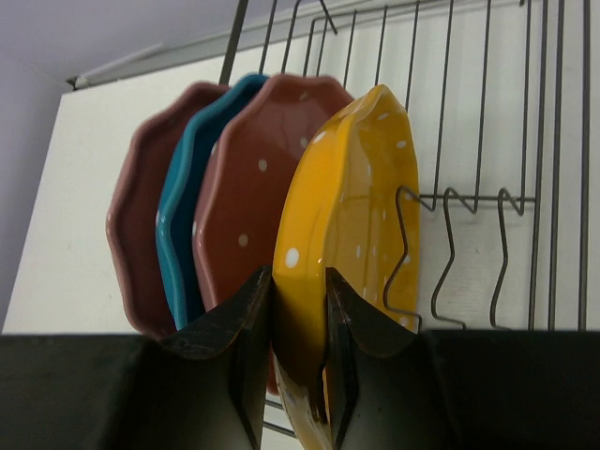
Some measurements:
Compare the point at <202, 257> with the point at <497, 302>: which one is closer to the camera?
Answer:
the point at <202, 257>
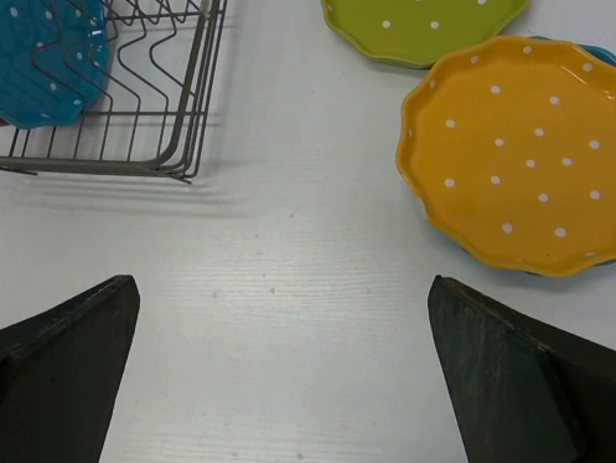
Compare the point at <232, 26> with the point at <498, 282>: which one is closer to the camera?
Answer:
the point at <498, 282>
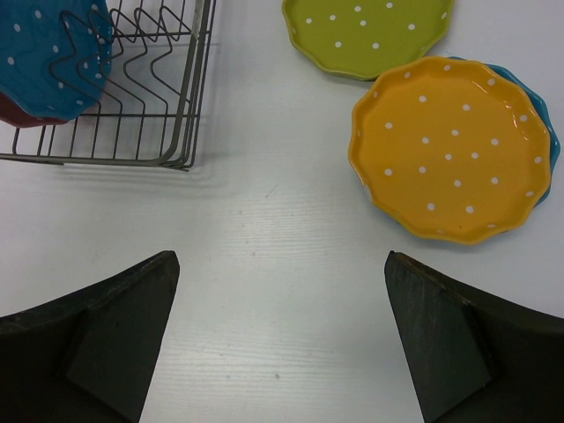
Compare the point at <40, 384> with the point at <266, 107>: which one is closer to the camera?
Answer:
the point at <40, 384>
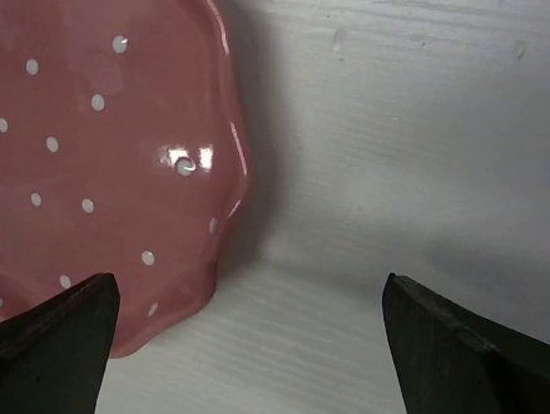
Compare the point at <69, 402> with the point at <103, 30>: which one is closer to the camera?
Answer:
the point at <69, 402>
